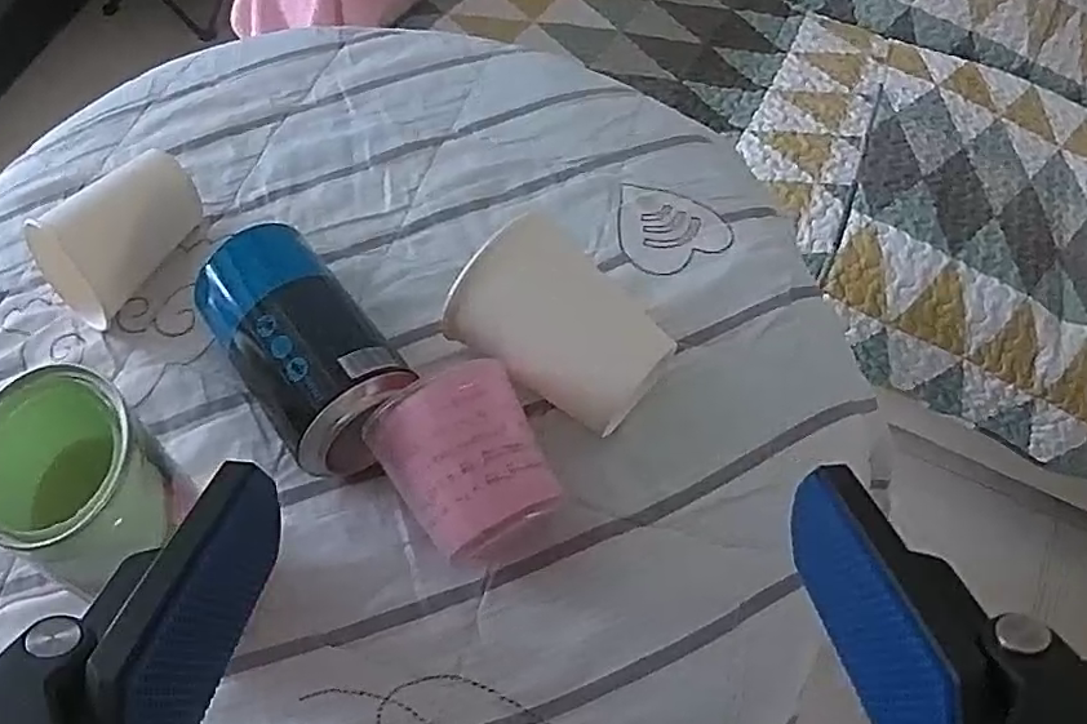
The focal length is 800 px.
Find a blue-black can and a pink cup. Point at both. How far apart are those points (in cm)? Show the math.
Blue-black can: at (301, 341), depth ≈ 32.3 cm
Pink cup: at (469, 457), depth ≈ 29.8 cm
Offset in the image plane ≈ 8.3 cm
Depth offset = 32.3 − 29.8 = 2.5 cm
Total distance = √(offset in the image plane² + depth offset²) = √(8.3² + 2.5²) = 8.7 cm
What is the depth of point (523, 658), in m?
0.30
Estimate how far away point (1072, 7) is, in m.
0.97
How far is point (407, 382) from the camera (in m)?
0.33
